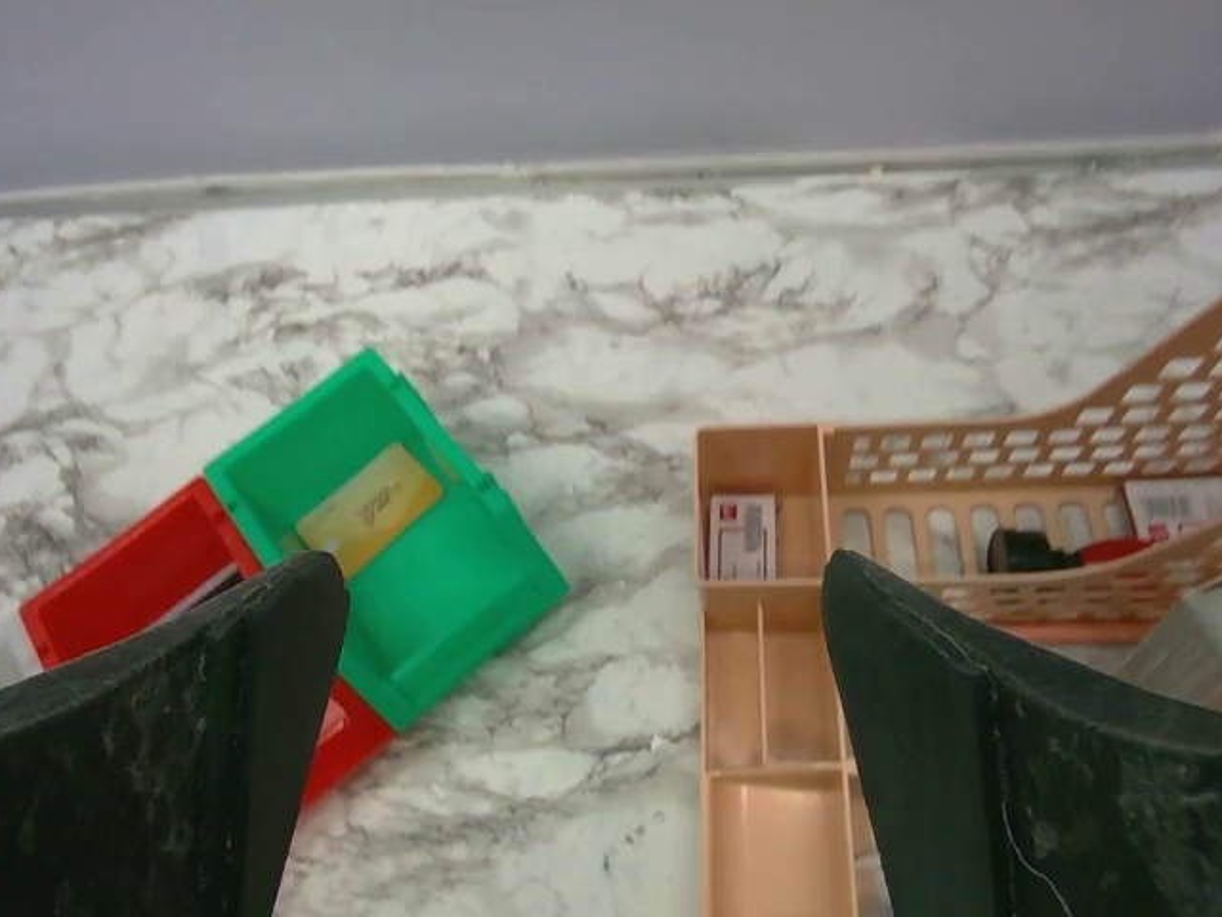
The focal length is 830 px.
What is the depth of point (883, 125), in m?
0.592
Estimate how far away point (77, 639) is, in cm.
45.5
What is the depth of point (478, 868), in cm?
43.1
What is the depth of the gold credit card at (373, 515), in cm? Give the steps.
Physical span ≈ 4.8 cm
Edges: (346, 483), (393, 538)
Apparent span = √((393 − 346)² + (538 − 483)²) = 72 px
Distance from the camera = focal length × physical span ÷ apparent span = 830 × 4.8 ÷ 72 = 55.3 cm
